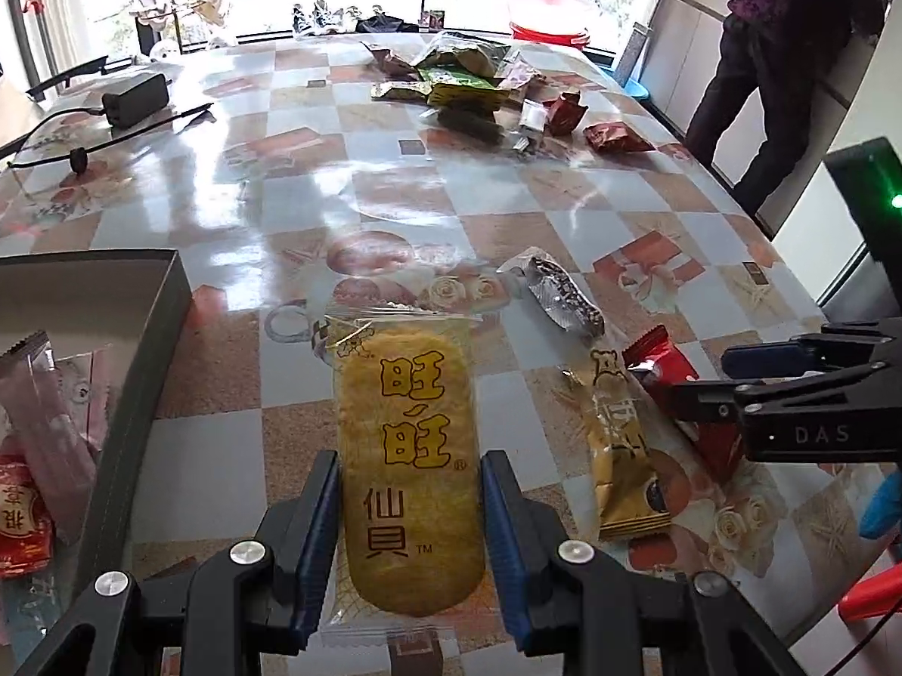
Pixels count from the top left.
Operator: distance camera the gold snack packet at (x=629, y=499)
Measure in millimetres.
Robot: about 186 mm
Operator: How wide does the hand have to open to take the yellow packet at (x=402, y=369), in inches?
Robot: about 1.4 in
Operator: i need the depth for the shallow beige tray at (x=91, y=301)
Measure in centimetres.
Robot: about 23.1 cm
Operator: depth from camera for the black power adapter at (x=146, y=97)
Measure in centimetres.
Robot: about 37.4 cm
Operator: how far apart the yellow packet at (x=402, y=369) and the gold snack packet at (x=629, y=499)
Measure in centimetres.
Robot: about 13.3 cm
